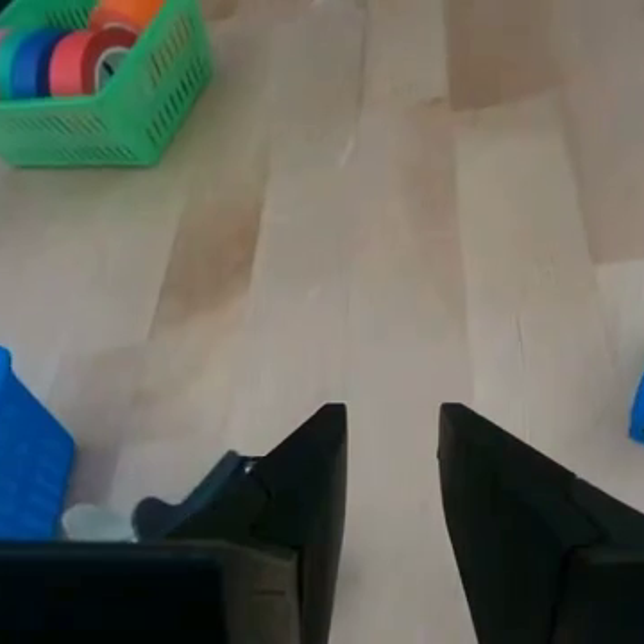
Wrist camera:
Query: Give the straight-line distance between the tape rolls seen at column 45, row 52 and the tool tip. [centimetres] Leave out the unit.
Result: 30.9
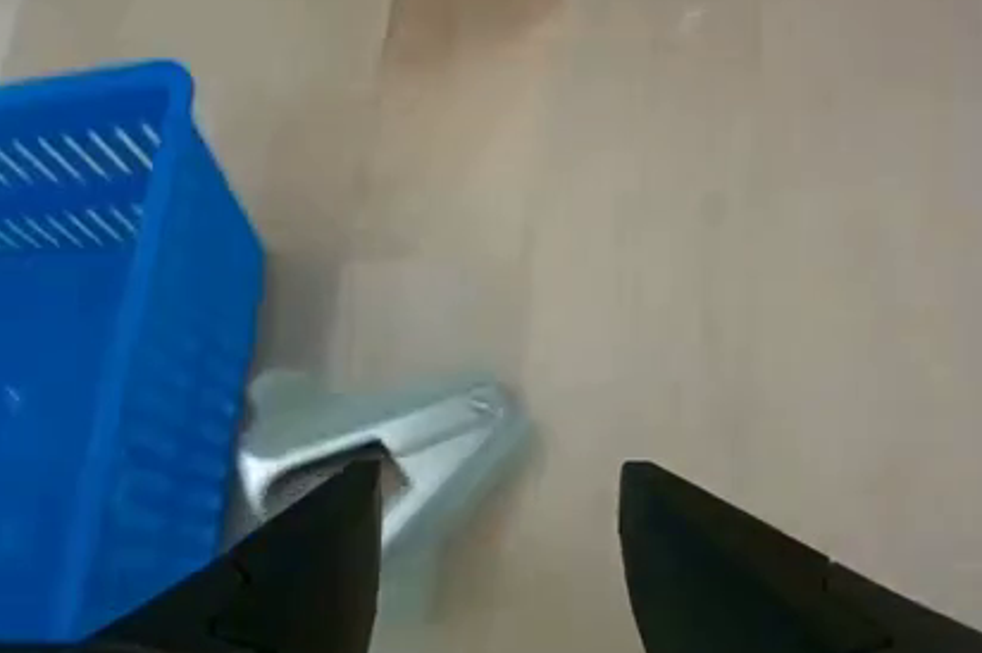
Query: Give the straight-line distance between the silver stapler seen at column 375, row 442 and the tool tip. [centimetres] Leave out the unit.
Result: 4.9
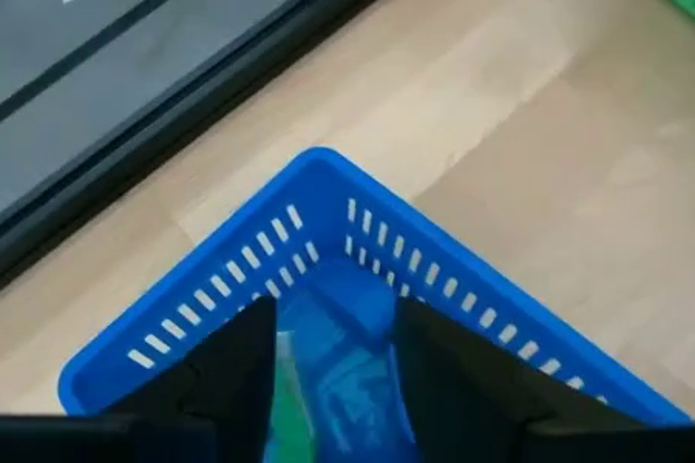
Query: Give the straight-line distance between the blue basket seen at column 468, row 304 and the tool tip. [centimetres] Leave out the unit.
Result: 6.6
